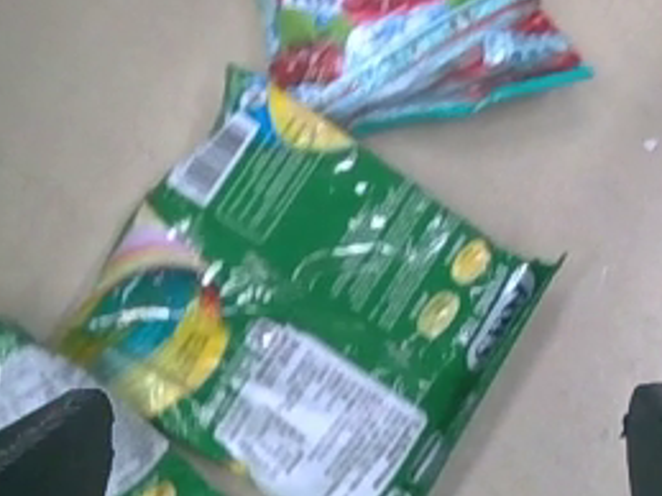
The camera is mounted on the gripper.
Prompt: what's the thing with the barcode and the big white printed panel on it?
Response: It's a shiny plastic packet lying with its printed back facing up.

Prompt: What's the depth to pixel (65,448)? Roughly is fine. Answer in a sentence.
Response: That's 13 cm.

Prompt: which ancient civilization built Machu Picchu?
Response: The Inca

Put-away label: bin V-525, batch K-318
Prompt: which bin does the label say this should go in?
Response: Bin V-525

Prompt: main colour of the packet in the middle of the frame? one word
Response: Green

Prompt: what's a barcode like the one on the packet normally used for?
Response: It's scanned to identify the product, usually at checkout or for stock tracking.

